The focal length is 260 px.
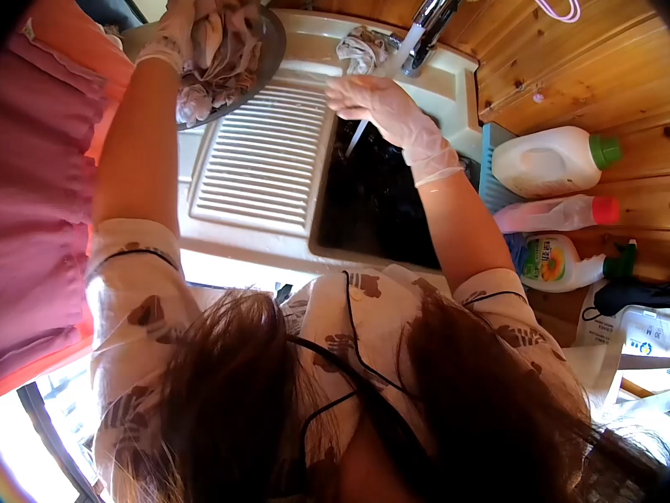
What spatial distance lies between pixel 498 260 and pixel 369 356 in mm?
198

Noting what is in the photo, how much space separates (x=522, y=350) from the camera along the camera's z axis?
16.6 cm

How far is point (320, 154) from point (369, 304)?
0.310 metres

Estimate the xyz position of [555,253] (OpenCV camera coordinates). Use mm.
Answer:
(423, 7, 359)

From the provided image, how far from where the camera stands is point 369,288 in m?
0.292

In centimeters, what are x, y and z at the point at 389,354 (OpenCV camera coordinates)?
(4.4, 8.4, 19.6)

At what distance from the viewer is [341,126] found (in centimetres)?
54.9

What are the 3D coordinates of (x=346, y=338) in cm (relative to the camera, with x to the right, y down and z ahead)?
(1.1, 8.2, 23.5)

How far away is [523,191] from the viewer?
1.339ft

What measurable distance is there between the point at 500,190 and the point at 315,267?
40.3cm

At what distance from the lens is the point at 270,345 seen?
0.166 meters

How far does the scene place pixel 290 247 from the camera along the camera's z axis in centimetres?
43.8

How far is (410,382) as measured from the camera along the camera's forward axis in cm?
16.2

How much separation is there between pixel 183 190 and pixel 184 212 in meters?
0.044

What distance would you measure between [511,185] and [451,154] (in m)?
0.275

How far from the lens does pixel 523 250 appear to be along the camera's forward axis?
0.442 m

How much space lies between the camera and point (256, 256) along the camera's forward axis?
42.8 centimetres
